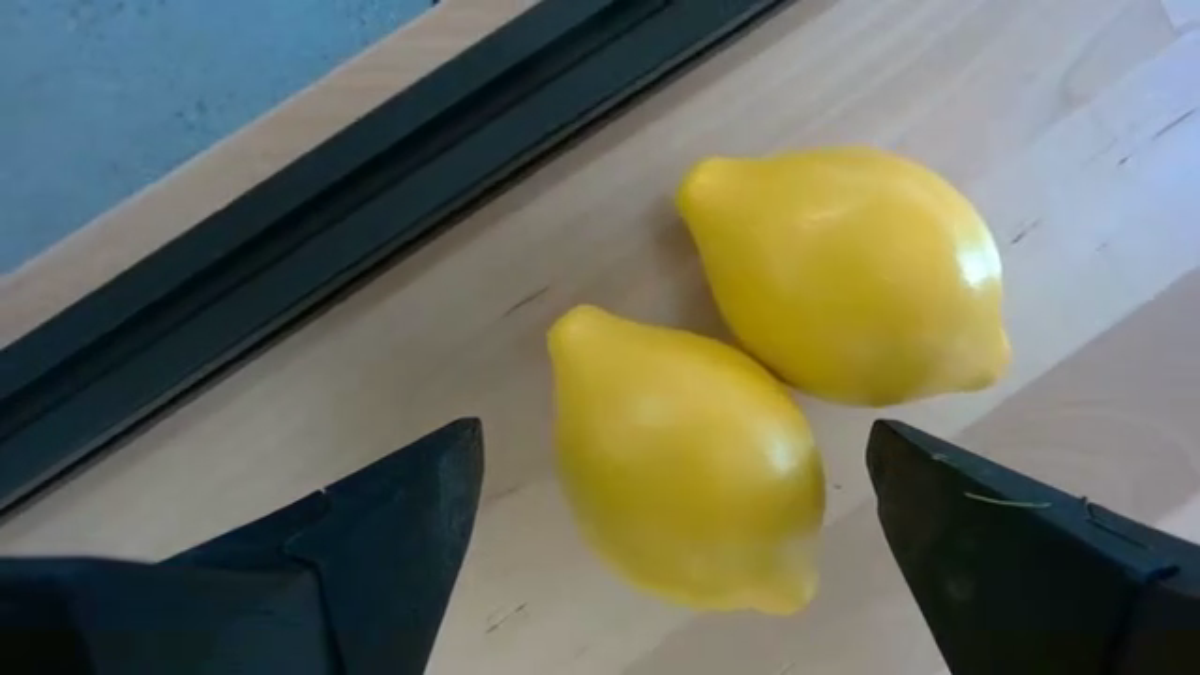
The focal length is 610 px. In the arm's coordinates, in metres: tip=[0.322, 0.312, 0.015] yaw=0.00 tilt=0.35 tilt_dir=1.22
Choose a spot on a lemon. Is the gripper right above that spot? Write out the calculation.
Lemon: at (689, 460)
Where the gripper would land: (661, 449)
Gap right in the picture ≈ 0.002 m
Gap up in the picture ≈ 0.001 m
Picture right, in the arm's axes = (cos(yaw), sin(yaw)) = (cos(0.00), sin(0.00)) = (1.000, 0.000)
Picture up, in the arm's axes = (-sin(yaw), cos(yaw)) = (0.000, 1.000)
Move = gap right * picture right + gap up * picture up = 0.002 * (1.000, 0.000) + 0.001 * (0.000, 1.000) = (0.002, 0.001) m
Target = tip + move = (0.322, 0.312) + (0.002, 0.001) = (0.324, 0.313) m
Length of the move = sqrt(0.002^2 + 0.001^2) = 0.002 m
Lined up (within 0.02 m)? 0.002 < 0.02, so yes
